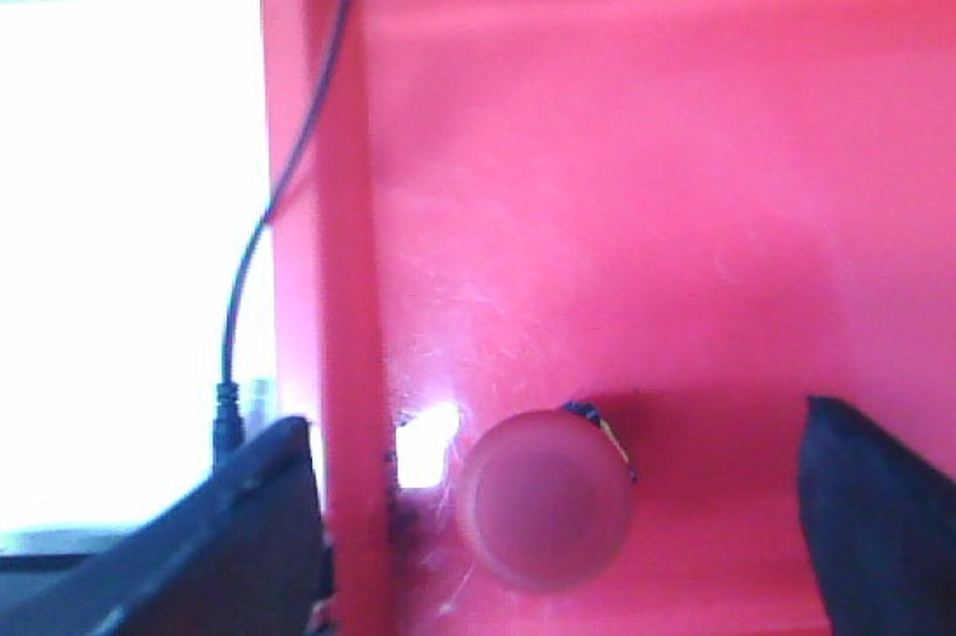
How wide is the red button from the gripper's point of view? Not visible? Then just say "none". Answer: approx. 3.8 centimetres
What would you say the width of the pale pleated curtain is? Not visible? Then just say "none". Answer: none
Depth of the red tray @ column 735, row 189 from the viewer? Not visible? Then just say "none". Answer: approx. 27.1 centimetres
